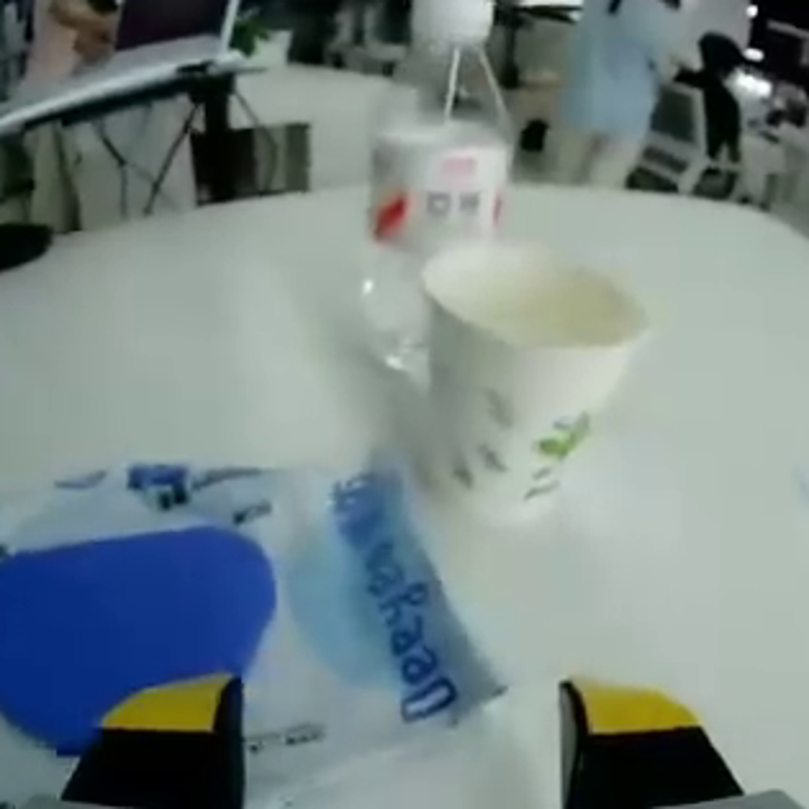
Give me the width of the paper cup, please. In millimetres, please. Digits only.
56
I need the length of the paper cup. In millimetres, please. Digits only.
92
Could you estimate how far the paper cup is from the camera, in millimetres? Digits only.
144
